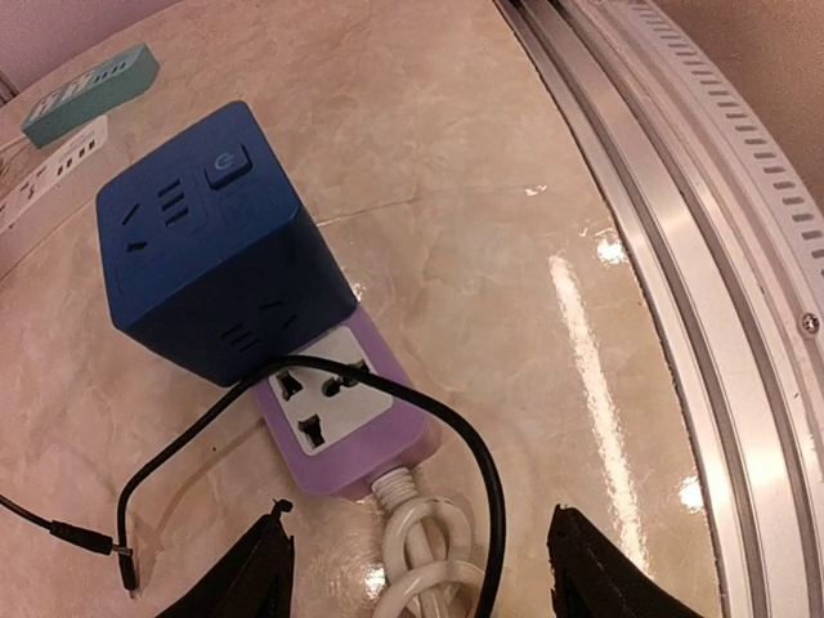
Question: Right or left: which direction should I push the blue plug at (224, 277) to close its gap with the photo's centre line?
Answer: Right.

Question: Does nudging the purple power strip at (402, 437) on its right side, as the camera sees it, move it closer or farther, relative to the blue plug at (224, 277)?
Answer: Closer.

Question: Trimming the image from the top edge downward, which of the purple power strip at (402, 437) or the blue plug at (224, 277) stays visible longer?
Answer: The purple power strip.

